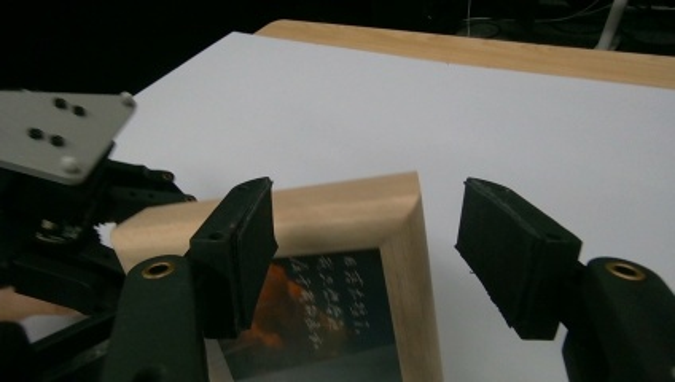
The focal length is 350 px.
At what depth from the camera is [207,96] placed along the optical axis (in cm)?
44.1

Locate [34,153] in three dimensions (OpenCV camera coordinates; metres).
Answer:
(-0.120, -0.015, 0.136)

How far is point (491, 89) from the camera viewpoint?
330mm

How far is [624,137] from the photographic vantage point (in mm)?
260

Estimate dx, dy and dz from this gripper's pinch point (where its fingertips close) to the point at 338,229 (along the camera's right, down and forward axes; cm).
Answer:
(-0.8, 0.5, 0.8)

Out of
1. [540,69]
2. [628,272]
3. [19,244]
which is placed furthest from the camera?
[540,69]

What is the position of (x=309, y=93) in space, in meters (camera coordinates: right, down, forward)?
(-0.030, -0.112, 0.393)

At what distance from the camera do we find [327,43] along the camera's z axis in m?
0.52

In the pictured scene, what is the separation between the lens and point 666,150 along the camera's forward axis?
0.802 ft

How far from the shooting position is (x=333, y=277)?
129 mm

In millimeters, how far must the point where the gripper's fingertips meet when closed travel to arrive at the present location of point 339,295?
38

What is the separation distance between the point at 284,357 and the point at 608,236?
206 millimetres

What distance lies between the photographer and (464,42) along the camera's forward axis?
442 mm

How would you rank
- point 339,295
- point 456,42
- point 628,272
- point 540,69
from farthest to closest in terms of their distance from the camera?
point 456,42
point 540,69
point 339,295
point 628,272

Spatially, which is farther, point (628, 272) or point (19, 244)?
point (19, 244)

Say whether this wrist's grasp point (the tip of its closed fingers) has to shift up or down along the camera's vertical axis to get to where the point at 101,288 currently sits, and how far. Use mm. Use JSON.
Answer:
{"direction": "down", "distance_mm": 37}

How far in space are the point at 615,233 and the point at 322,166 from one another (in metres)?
0.21

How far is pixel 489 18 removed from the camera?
6.071ft

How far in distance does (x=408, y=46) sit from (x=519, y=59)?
0.14m

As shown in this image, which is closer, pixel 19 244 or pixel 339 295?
pixel 339 295

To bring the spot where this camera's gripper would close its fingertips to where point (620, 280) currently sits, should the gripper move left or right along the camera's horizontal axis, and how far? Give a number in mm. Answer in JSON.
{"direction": "right", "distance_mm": 43}

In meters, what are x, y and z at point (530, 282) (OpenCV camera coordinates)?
(0.041, 0.019, 0.072)

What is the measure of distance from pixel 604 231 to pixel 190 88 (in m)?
0.47

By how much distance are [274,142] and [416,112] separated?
141mm

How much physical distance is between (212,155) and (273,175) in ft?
0.28

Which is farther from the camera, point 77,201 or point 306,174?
point 306,174

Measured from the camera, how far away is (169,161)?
1.188 feet
